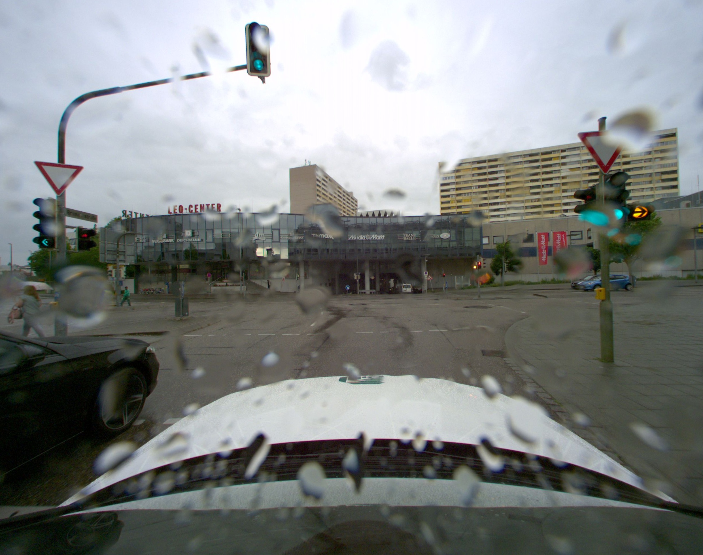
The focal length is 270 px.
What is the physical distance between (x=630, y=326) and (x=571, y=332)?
199 centimetres

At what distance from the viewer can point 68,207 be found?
6501mm

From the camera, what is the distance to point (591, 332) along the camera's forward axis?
676 cm

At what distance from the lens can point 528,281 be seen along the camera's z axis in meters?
39.5

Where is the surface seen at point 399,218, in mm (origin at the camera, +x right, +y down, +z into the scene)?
(8145, -9788, 45754)

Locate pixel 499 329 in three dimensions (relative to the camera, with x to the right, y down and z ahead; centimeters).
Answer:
(418, 145, 771)

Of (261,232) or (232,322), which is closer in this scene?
(232,322)

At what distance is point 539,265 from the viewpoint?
4170 cm

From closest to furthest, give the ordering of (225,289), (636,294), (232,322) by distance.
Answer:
1. (232,322)
2. (636,294)
3. (225,289)

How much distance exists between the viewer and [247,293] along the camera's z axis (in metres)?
41.2

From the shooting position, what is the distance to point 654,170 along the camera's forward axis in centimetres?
425

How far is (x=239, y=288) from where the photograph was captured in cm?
4186

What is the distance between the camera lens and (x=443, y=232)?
44.7 metres

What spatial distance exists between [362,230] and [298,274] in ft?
41.7

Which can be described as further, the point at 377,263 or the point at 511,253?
the point at 377,263

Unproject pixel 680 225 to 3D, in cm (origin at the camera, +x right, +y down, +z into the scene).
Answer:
(5054, -784, 4095)

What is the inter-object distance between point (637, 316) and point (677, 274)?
5211cm

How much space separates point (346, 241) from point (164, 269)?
32.2 m

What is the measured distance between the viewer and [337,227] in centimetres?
4480

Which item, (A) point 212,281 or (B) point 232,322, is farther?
(A) point 212,281

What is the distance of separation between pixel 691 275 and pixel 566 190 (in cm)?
5007

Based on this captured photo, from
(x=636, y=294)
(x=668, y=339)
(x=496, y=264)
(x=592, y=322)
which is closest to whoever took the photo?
(x=668, y=339)

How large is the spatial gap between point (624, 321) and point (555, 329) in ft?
9.53
